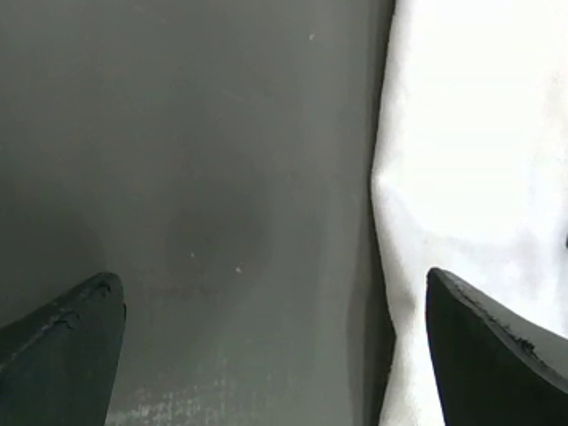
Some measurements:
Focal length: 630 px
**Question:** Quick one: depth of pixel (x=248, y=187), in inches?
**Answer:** 6.8 in

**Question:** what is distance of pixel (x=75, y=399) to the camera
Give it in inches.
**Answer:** 4.5 in

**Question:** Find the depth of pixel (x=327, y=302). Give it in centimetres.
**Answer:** 19.0 cm

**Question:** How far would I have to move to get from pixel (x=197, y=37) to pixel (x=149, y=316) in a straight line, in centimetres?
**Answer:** 7.4 cm

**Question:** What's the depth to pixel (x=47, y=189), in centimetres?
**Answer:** 14.2 cm

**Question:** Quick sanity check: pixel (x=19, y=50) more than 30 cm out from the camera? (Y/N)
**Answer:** N

